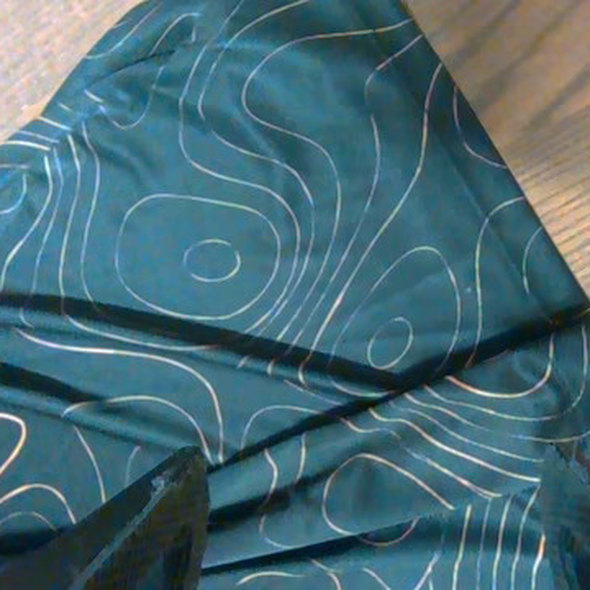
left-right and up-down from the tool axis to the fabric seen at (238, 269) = left: 6.4 cm, then down: 2.4 cm
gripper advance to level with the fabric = 16.2 cm
